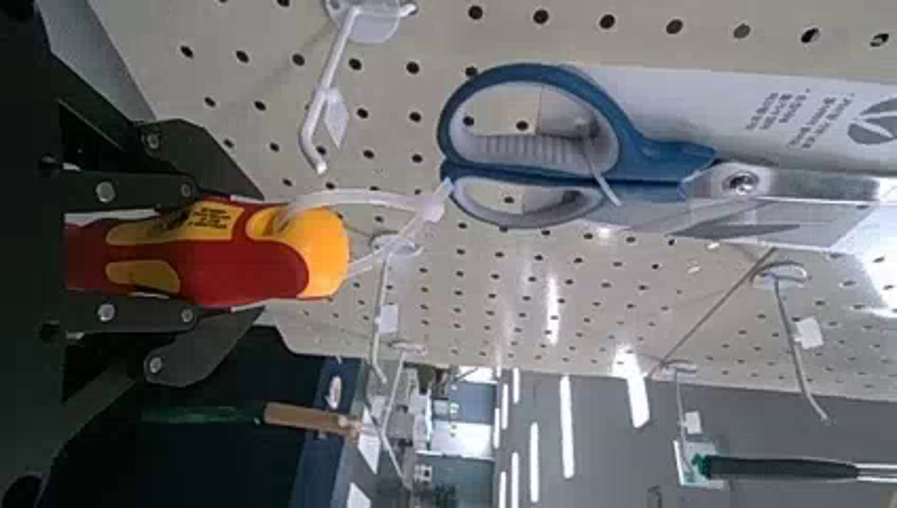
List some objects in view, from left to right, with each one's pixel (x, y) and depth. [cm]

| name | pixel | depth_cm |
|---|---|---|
| white pegboard hook | [386, 322] | 29.8 |
| blue scissors | [618, 174] | 14.9 |
| white pegboard hook | [788, 274] | 32.4 |

